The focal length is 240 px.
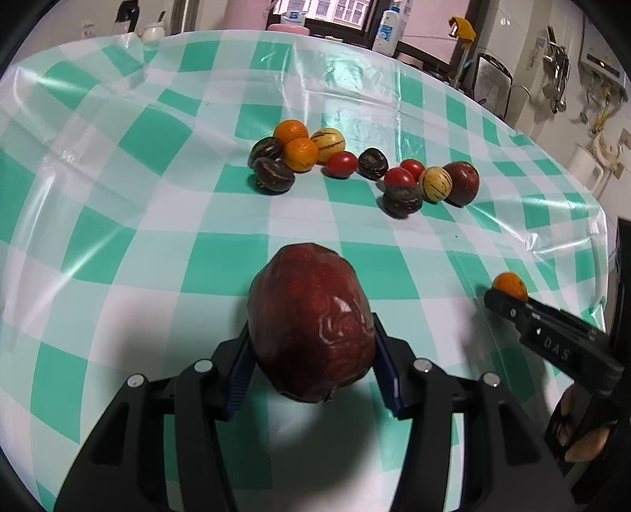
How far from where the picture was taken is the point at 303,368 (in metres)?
0.078

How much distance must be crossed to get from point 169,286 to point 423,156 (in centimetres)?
37.1

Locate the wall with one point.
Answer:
[530, 69]

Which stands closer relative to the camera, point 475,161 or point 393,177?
point 393,177

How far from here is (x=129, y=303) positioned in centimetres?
12.0

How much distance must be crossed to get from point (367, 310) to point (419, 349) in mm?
81

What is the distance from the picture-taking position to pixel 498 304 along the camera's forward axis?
0.152 meters

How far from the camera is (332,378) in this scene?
0.078m

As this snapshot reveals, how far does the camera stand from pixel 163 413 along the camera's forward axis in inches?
2.46

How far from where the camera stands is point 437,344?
0.484 ft

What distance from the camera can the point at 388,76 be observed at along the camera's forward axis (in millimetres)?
291

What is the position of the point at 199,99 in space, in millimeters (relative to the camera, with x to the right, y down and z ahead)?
(-154, -215, 246)

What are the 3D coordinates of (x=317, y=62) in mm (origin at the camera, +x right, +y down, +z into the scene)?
(4, -284, 266)

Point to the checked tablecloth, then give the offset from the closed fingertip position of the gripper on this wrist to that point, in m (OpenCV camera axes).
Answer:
(118,236), offset (-0.156, -0.053, 0.016)

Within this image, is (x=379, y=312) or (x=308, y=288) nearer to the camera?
(x=308, y=288)

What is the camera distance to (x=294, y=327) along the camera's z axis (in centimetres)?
8.0

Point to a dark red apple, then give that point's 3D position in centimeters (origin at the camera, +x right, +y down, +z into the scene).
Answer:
(311, 323), at (-0.1, 2.1, 7.9)

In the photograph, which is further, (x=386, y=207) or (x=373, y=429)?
(x=386, y=207)

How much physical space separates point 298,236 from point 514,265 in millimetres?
286

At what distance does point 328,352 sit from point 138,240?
0.167 metres
